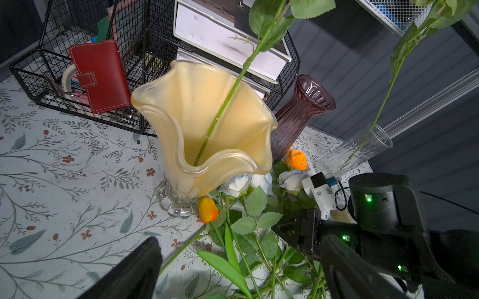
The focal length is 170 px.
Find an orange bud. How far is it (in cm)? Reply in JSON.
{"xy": [207, 207], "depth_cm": 30.5}
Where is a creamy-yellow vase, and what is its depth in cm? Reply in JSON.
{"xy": [178, 102], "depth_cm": 19.7}
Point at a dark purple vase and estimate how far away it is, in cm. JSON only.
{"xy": [311, 102], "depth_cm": 32.1}
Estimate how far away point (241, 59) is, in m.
0.260
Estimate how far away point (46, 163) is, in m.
0.271
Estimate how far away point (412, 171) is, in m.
0.638
